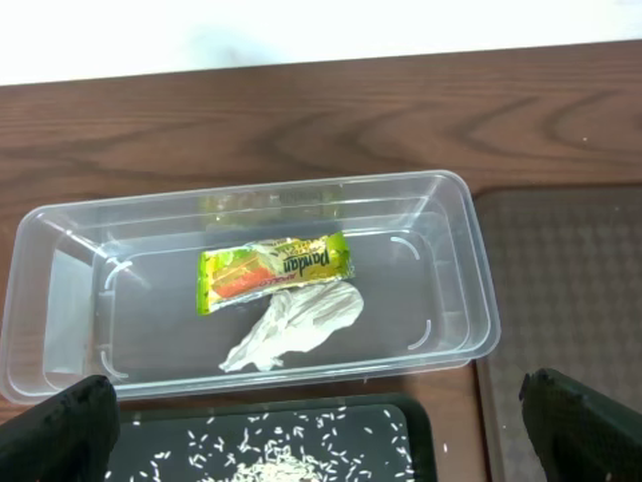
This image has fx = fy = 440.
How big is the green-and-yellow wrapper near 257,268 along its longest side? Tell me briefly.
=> Maybe 13.2 cm.
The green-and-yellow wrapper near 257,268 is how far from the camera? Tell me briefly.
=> Close to 37.2 cm.
